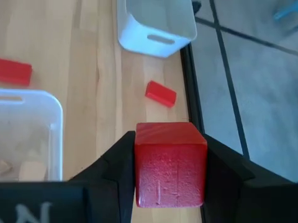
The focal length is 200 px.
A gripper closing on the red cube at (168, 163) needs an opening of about 3.0 cm.
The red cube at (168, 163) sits 8.6 cm from the camera.
